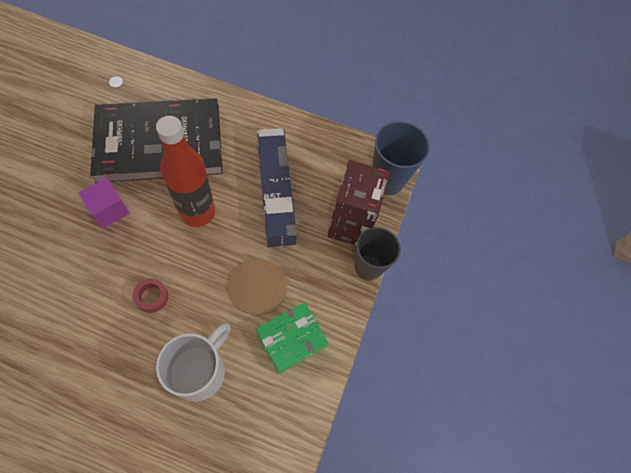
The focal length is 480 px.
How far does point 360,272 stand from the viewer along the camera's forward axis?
2.447 feet

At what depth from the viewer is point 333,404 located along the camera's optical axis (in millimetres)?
692

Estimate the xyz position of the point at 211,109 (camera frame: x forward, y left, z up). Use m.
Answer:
(0.853, 0.184, 0.225)

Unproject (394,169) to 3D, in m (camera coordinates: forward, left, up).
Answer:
(0.739, -0.122, 0.103)

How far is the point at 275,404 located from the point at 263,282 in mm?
181

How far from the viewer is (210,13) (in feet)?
6.608

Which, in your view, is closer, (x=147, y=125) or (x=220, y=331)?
(x=220, y=331)

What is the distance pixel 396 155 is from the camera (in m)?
0.830

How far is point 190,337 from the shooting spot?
0.644m

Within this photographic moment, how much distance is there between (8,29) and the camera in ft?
3.021

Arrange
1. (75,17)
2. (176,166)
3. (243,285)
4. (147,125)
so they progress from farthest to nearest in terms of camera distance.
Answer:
(75,17)
(147,125)
(243,285)
(176,166)

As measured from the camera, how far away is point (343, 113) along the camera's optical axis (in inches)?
73.14

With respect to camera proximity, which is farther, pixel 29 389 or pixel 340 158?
pixel 340 158

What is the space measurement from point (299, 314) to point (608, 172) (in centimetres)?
164.5

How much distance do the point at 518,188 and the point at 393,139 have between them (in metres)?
1.165

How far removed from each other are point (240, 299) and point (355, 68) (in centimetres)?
146.9

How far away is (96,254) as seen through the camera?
75.6 cm

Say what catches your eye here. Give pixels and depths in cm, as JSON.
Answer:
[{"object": "bottle", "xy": [184, 175], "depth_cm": 65.0}, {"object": "mug", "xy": [192, 365], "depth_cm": 69.5}, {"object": "coaster", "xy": [257, 287], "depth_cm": 74.9}, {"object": "box", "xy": [276, 188], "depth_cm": 77.8}]
